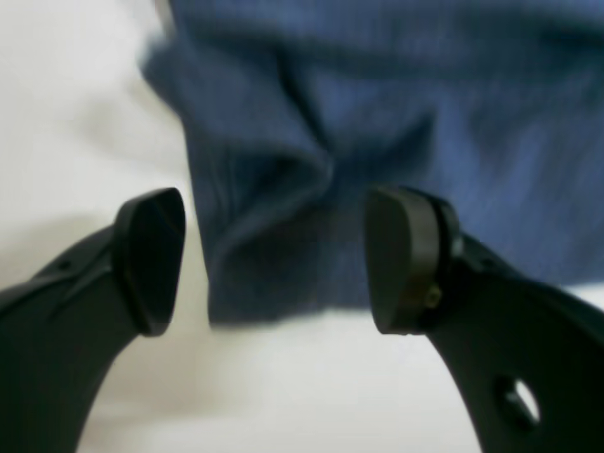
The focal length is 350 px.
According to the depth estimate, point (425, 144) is 14.4 centimetres from the camera.
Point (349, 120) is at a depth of 14.4 centimetres.
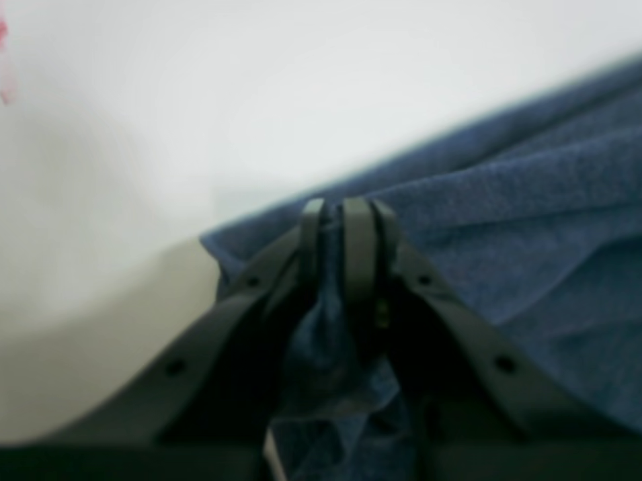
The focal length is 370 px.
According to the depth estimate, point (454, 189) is 12.2 centimetres from the camera.
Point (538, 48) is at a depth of 13.1 centimetres.
